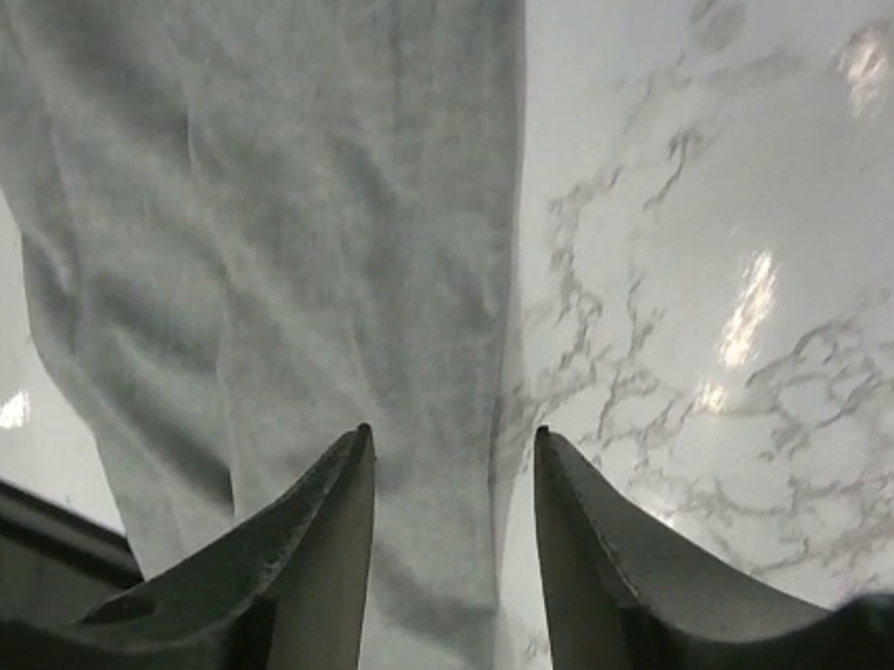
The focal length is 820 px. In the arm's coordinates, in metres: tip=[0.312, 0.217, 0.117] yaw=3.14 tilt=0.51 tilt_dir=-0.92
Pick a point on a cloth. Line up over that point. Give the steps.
Cloth: at (258, 147)
Where the gripper would land: (572, 252)
Offset right in the picture ≈ -0.100 m
Offset up in the picture ≈ 0.025 m
Picture right, in the arm's axes = (cos(yaw), sin(yaw)) = (cos(3.14), sin(3.14)) = (-1.000, 0.002)
Picture up, in the arm's axes = (-sin(yaw), cos(yaw)) = (-0.002, -1.000)
Move = offset right × picture right + offset up × picture up = -0.100 × (-1.000, 0.002) + 0.025 × (-0.002, -1.000) = (0.100, -0.025) m
Target = tip + move = (0.312, 0.217) + (0.100, -0.025) = (0.412, 0.192) m
Distance to move = √(0.100² + (-0.025)²) = 0.103 m
Lined up already (within 0.02 m)? 0.103 ≥ 0.02, so no
